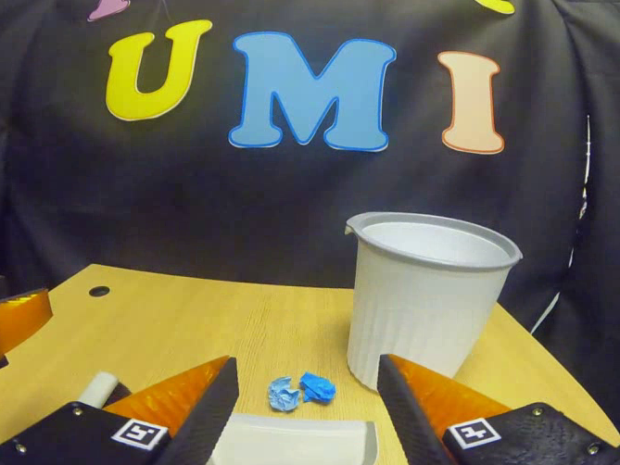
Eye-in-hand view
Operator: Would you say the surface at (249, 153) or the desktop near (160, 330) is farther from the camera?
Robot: The surface at (249, 153)
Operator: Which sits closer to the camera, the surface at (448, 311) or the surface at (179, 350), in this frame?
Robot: The surface at (448, 311)
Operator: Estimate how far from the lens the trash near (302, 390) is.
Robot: 36.3 centimetres
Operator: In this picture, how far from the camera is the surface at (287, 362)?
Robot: 41.7 centimetres
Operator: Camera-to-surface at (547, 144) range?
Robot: 53.5 centimetres
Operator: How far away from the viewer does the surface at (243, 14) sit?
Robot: 46.3 centimetres
